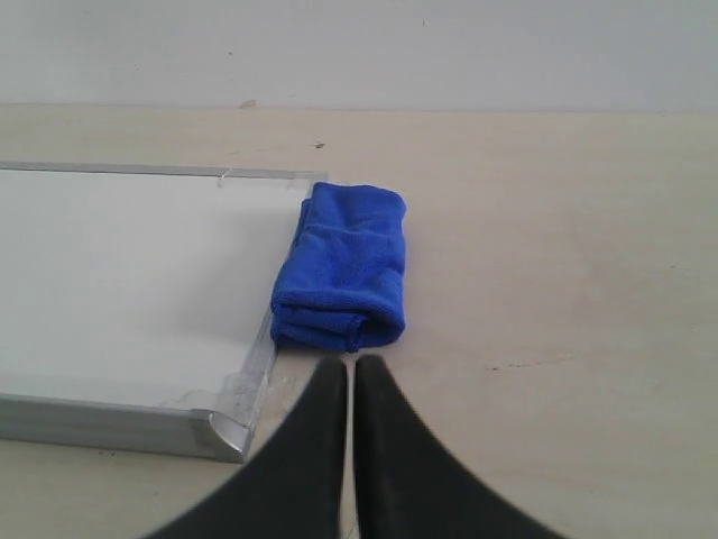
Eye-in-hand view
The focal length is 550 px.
- camera distance difference pixel (625, 240) vs pixel (348, 292): 8.9 centimetres
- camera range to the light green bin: Not in view
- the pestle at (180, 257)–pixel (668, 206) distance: Pestle not found
- cloth position in the image: (342, 268)
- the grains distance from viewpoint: Not in frame
